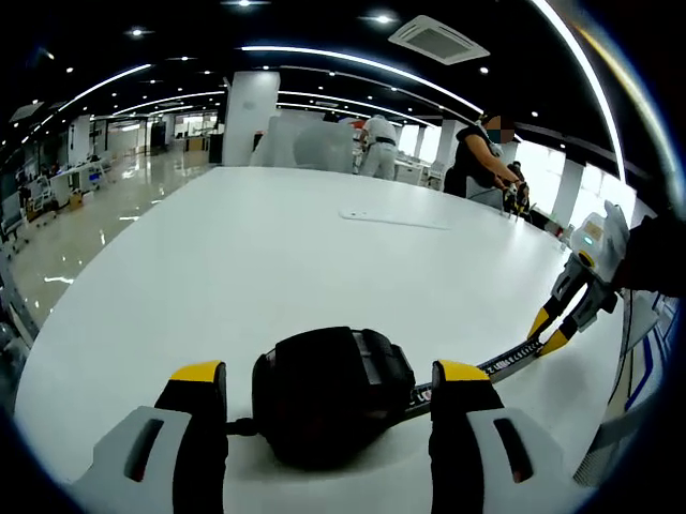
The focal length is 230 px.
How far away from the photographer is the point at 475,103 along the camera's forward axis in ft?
10.910

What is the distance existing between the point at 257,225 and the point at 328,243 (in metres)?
0.140

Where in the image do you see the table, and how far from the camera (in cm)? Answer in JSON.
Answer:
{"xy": [269, 246], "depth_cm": 33.7}

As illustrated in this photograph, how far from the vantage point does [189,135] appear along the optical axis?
414.5cm

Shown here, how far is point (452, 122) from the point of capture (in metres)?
4.829

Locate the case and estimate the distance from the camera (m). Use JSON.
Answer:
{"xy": [333, 391], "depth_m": 0.079}

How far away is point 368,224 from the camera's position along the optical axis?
1.601 ft

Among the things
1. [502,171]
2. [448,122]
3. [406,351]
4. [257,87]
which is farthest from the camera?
[448,122]

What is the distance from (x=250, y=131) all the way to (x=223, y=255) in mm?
5254

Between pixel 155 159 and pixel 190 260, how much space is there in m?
5.902

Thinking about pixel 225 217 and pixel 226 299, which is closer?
pixel 226 299

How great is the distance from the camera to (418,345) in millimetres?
211

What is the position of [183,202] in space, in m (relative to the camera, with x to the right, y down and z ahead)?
(-0.383, -0.146, 0.458)

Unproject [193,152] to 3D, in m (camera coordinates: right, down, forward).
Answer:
(-3.490, -2.649, 4.223)

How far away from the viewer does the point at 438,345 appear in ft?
0.699

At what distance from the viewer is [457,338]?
8.76 inches

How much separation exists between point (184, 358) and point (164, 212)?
0.409 metres

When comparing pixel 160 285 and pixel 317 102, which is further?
pixel 317 102

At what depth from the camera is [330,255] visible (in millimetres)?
344

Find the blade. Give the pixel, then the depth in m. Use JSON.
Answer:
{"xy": [515, 357], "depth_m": 0.187}
